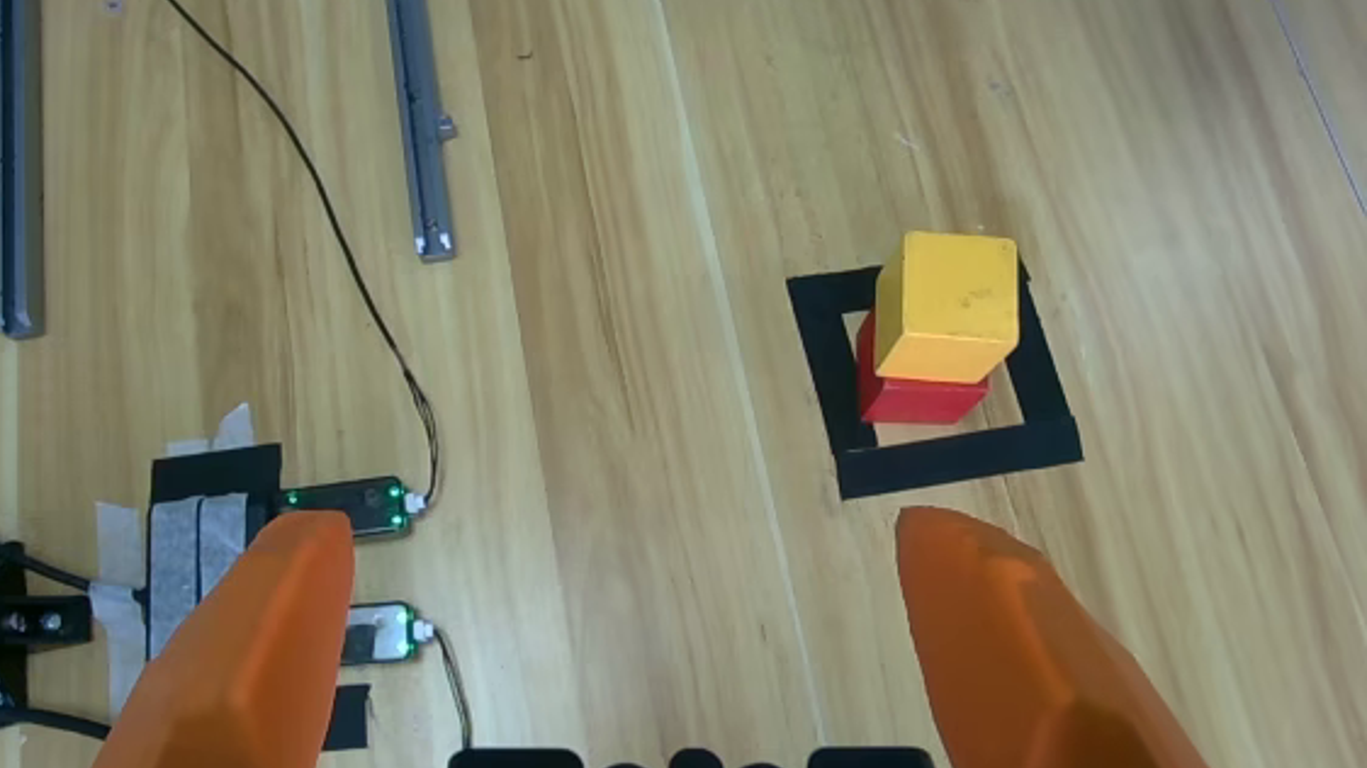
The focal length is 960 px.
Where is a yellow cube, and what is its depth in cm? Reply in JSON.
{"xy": [947, 297], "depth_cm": 32.8}
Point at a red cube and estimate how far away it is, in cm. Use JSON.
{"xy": [889, 402], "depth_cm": 37.8}
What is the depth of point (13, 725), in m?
0.380
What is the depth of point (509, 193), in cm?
43.4
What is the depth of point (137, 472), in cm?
40.6
